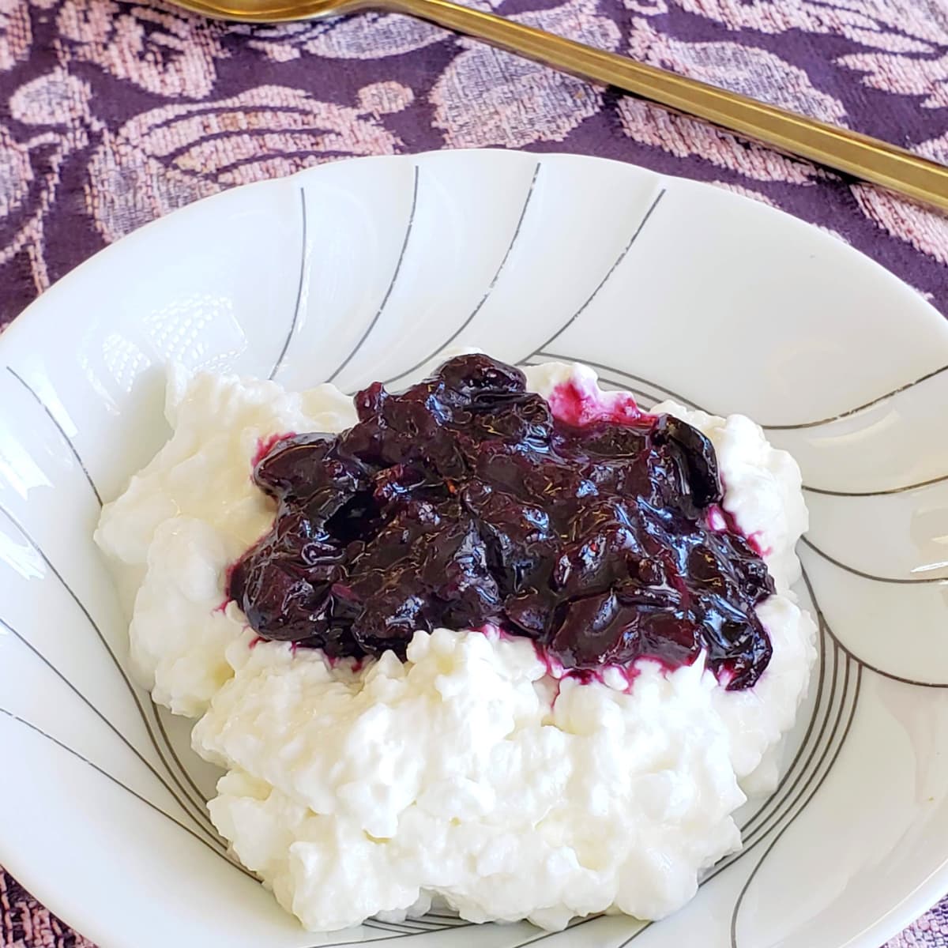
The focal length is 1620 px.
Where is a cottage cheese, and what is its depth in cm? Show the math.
Location: (449, 710)
Edge pixels: (101, 545), (744, 795)
Span in pixels = √((744 - 101)² + (795 - 545)²) = 690 px
Actual span ≈ 11.0 cm
Distance from the camera = focal length × actual span / span in pixels = 1620 × 11.0 / 690 = 25.8 cm
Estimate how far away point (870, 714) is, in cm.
28.0
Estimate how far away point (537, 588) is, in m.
0.267
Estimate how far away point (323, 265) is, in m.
0.339
